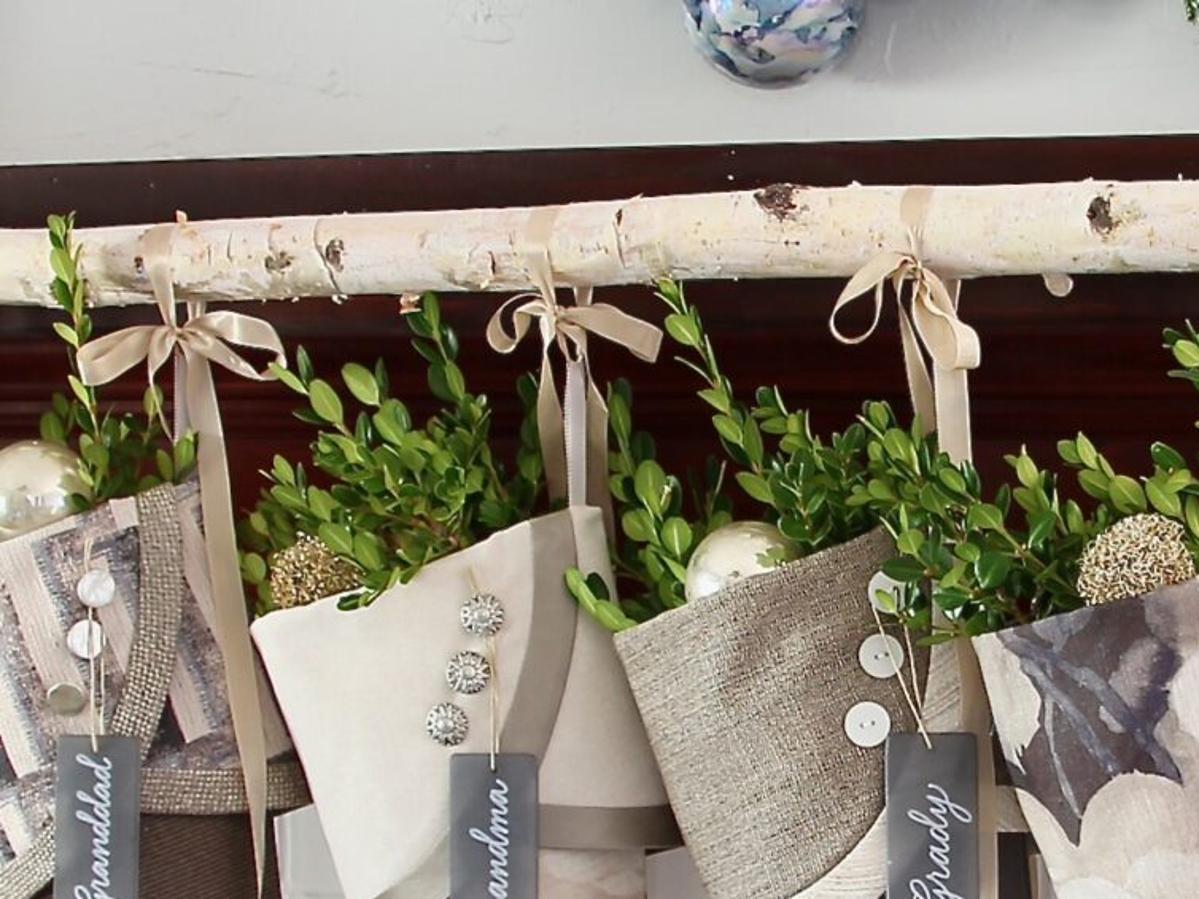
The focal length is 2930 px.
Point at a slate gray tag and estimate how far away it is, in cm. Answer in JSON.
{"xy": [932, 839], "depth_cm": 140.8}
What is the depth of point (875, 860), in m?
1.42
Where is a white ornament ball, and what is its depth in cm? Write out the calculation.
Location: (735, 556)
Opposite edges: (687, 579), (783, 533)
Size in pixels = sqrt((783 - 687)^2 + (579 - 533)^2) = 106 px
True size: about 5.1 cm
Depth = focal length * true size / size in pixels = 2930 * 5.1 / 106 = 141.0 cm
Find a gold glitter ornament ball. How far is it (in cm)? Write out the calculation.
Location: (1134, 559)
Opposite edges: (1077, 583), (1185, 540)
Size in pixels = sqrt((1185 - 1077)^2 + (583 - 540)^2) = 116 px
True size: about 5.3 cm
Depth = focal length * true size / size in pixels = 2930 * 5.3 / 116 = 133.9 cm
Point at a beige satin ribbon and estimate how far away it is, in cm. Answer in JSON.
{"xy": [948, 416], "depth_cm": 138.2}
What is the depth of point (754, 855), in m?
1.43
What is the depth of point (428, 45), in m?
1.76
